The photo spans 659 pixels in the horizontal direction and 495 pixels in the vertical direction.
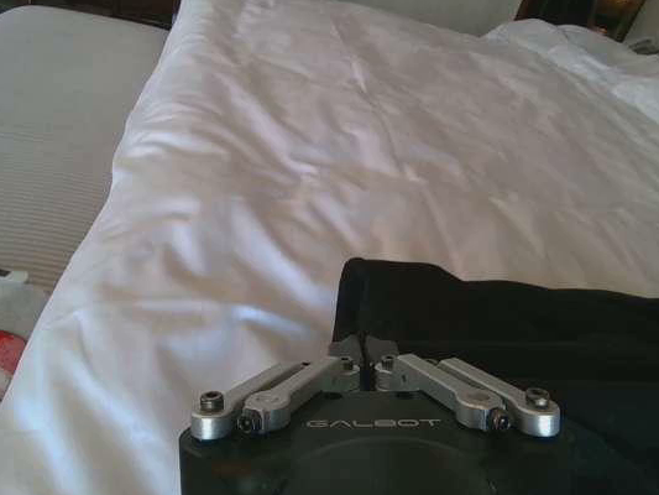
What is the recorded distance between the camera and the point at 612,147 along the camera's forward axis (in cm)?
85.9

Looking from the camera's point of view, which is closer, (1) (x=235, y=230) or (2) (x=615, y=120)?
(1) (x=235, y=230)

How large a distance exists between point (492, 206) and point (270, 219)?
262mm

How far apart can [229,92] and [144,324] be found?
43.0 centimetres

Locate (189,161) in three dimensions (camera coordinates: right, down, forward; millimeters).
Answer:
(-133, -82, 464)

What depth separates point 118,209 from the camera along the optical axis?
0.406m

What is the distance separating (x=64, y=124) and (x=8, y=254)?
0.369 m

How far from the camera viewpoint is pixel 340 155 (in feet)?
1.864

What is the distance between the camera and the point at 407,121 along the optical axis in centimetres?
67.9

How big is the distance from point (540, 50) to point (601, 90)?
0.397 metres

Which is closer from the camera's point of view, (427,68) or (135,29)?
(427,68)

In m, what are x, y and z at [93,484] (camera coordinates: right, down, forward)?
(-0.108, 0.108, 0.223)

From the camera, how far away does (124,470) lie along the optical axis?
0.753 ft

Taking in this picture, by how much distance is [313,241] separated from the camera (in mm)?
412

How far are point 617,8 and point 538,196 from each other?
7.653 feet

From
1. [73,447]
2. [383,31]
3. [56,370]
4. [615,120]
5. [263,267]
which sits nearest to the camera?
[73,447]

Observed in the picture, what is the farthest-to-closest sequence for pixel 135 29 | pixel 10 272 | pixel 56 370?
pixel 135 29 → pixel 10 272 → pixel 56 370

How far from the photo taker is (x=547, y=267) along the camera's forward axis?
45.2cm

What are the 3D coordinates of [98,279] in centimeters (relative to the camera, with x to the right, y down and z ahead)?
(-15.7, 2.1, 33.1)

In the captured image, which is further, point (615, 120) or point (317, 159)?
point (615, 120)

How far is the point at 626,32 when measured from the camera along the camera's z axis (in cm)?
254.0

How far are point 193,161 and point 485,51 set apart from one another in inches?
45.79

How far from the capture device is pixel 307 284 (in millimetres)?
377
